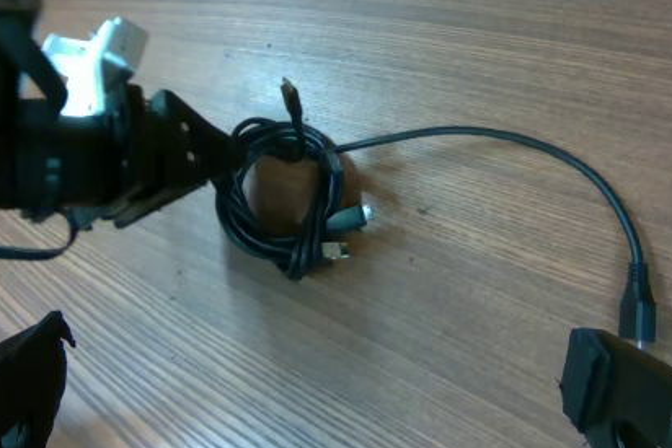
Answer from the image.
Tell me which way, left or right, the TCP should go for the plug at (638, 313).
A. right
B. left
A.
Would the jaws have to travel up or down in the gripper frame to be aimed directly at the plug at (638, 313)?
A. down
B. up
A.
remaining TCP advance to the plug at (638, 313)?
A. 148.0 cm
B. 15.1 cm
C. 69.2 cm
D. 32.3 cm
B.
